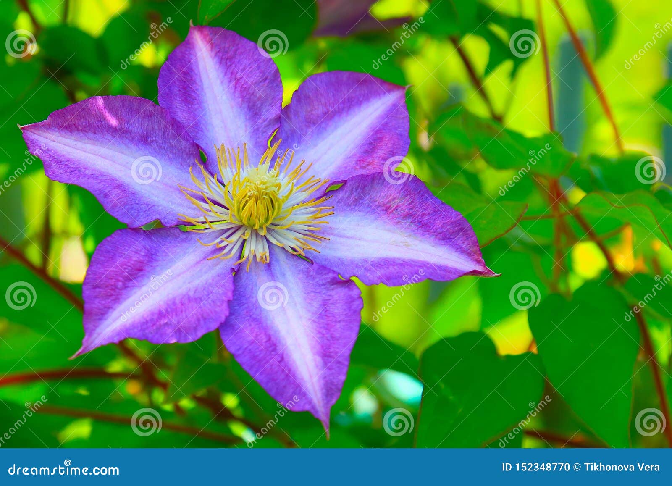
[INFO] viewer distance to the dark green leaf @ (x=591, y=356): 9 in.
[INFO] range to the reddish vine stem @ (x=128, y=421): 11 in.
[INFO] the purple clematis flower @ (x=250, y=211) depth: 10 in.
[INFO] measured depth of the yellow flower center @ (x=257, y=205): 10 in.
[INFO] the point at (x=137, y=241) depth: 9 in.
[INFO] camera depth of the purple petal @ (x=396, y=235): 9 in.
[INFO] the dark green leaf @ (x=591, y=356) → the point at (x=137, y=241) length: 5 in.
